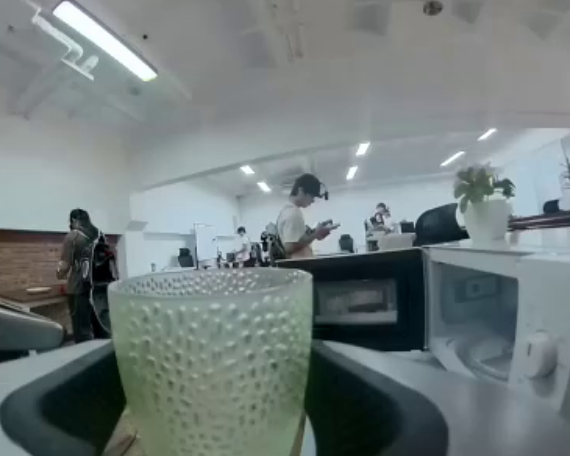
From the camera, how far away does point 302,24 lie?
2311mm

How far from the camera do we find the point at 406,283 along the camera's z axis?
53.8 cm

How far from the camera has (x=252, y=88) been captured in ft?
9.825

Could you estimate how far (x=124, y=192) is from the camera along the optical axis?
3.162 metres

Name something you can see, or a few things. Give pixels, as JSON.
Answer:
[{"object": "white microwave", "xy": [545, 319]}, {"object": "pale green dimpled glass cup", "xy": [214, 381]}]

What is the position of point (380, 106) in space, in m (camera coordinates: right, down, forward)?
(1.267, -1.507, 2.872)

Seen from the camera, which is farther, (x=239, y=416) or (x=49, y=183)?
(x=49, y=183)

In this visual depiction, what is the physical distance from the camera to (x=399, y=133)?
2889 mm

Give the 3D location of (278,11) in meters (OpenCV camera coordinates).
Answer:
(0.077, -2.284, 2.033)

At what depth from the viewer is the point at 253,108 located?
9.861 ft

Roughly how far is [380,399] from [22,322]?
0.240 meters

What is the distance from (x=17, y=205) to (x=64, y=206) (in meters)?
0.629

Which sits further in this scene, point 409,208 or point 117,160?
point 409,208

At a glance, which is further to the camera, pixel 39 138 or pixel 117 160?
pixel 117 160

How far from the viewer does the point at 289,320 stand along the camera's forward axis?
0.227 feet

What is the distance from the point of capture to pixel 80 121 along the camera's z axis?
7.787 feet

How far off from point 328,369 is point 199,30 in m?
3.112

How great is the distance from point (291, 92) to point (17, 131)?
11.557 feet
